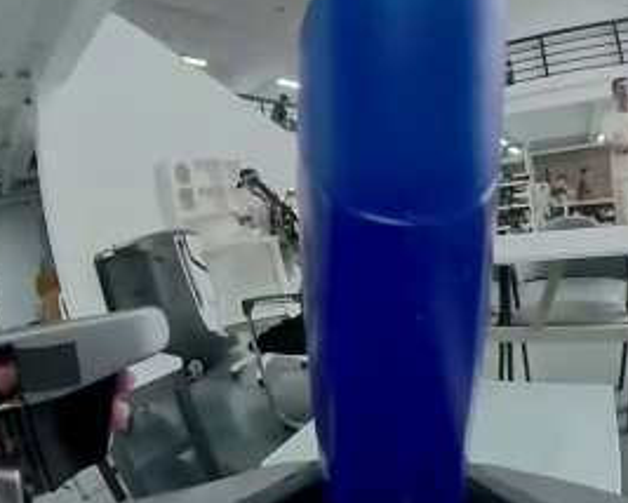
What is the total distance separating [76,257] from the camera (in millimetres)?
2514

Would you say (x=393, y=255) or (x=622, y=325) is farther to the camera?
(x=622, y=325)

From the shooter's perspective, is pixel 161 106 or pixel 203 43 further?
pixel 203 43

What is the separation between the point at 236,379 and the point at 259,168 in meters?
3.157

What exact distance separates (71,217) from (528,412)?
3006 millimetres

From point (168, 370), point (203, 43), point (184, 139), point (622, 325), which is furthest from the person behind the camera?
point (203, 43)

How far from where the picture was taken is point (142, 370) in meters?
1.363

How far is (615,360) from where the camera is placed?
1319mm

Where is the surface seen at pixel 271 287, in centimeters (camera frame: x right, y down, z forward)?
(-25.3, 21.2, 212.4)

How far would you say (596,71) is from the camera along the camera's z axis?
403.4 centimetres

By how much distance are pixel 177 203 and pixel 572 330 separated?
3.720 metres

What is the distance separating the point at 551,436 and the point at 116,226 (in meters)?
3.424

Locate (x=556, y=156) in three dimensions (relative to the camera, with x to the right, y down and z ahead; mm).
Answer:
(4114, -1802, 5224)

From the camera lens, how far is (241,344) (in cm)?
290.3

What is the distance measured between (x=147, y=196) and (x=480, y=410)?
373.3 centimetres

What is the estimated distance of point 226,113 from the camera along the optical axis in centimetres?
455.8

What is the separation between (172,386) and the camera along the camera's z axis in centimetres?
133.6

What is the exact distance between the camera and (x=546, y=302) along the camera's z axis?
0.941m

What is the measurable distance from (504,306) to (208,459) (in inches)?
54.84

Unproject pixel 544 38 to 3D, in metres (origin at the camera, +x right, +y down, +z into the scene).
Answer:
(3.455, -3.573, 4.542)

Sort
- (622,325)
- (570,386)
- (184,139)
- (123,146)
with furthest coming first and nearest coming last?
(184,139) > (123,146) > (622,325) > (570,386)

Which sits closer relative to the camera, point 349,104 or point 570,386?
point 349,104

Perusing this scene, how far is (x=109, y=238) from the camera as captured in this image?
2950mm
